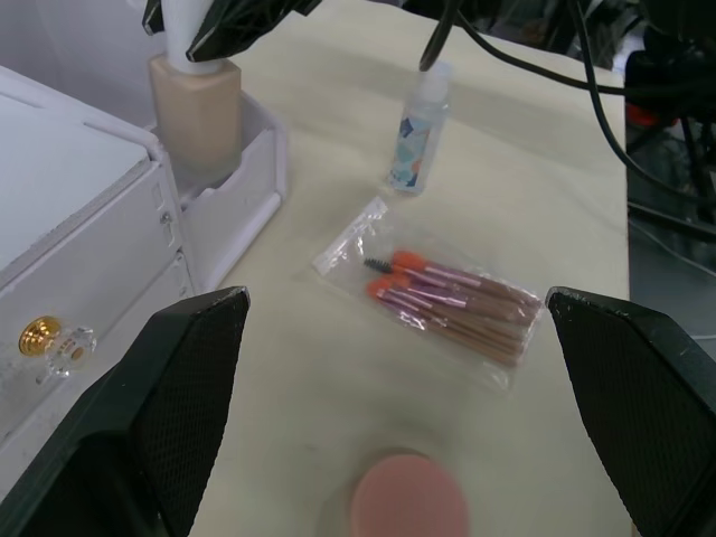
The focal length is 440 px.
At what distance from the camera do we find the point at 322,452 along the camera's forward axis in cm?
23.0

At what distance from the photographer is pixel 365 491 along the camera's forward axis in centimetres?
20.8

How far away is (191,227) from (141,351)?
0.584ft

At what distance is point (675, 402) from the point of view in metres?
0.06

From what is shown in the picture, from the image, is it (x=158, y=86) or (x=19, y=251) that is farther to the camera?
(x=158, y=86)

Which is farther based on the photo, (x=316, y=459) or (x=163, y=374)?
(x=316, y=459)

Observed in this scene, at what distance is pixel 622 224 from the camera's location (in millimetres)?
385

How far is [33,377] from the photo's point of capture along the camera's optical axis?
0.15 metres

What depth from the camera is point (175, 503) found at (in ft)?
0.21

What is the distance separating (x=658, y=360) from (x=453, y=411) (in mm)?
200

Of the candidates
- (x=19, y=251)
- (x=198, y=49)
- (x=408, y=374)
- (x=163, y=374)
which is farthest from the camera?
(x=408, y=374)

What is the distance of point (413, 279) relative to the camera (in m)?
0.31

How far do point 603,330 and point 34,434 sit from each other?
0.19 metres

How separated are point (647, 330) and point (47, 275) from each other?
17.0 cm

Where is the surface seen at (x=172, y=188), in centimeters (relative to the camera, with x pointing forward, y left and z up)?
(19.7, 8.3, 3.5)

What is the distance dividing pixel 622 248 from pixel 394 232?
0.19m

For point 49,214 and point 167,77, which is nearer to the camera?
point 49,214

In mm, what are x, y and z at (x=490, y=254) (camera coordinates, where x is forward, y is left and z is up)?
(339, -102, 10)

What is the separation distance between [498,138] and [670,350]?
16.81 inches

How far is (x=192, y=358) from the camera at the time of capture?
70 millimetres

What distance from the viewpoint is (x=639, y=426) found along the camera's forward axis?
0.07 meters

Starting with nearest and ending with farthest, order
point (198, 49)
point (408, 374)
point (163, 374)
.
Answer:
point (163, 374) < point (198, 49) < point (408, 374)

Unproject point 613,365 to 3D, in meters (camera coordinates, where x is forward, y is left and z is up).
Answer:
(0.076, -0.044, -0.017)
